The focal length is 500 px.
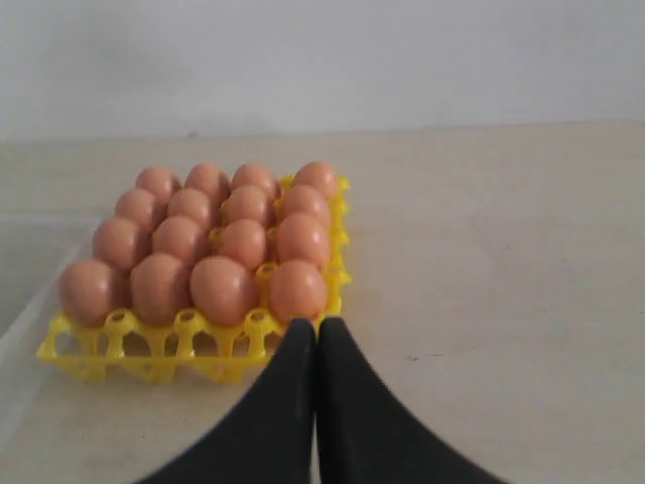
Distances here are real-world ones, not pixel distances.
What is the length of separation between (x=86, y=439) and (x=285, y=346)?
264mm

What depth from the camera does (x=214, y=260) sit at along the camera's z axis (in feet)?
1.103

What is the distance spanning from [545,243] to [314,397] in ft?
1.318

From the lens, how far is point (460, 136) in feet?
2.142

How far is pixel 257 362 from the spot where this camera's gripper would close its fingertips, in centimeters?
20.6

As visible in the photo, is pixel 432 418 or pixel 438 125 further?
pixel 438 125

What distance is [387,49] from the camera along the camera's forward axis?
24.27 inches

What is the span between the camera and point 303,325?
0.365 ft

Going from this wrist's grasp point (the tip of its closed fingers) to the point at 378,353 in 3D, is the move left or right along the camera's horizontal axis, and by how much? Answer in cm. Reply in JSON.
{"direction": "right", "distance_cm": 4.1}

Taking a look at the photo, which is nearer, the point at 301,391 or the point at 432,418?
the point at 301,391

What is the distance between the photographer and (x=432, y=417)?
303 mm

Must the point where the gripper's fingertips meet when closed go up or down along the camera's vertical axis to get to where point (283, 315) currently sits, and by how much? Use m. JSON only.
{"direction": "down", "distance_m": 0.029}

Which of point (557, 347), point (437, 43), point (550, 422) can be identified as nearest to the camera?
point (550, 422)

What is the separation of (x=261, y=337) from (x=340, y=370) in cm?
23.4

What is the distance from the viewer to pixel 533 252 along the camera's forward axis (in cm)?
43.6

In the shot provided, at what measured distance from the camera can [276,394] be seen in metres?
0.083

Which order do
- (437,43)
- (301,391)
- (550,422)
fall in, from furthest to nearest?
(437,43) > (550,422) > (301,391)

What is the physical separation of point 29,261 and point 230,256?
7.56 inches

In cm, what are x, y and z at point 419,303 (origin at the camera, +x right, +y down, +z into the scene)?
(7.7, 6.3, 38.8)

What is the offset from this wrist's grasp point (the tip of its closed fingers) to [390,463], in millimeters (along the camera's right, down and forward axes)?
(9, -1, -56)

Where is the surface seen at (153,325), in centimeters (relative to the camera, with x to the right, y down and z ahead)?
(-11.3, 7.0, 33.7)

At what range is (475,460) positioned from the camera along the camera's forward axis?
0.279 m

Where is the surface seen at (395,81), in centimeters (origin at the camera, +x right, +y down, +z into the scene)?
(9.6, -18.0, 63.9)

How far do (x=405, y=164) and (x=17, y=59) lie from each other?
20.14 inches

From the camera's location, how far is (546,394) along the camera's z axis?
12.33 inches

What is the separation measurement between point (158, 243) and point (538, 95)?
51.5cm

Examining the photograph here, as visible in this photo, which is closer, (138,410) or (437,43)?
(138,410)
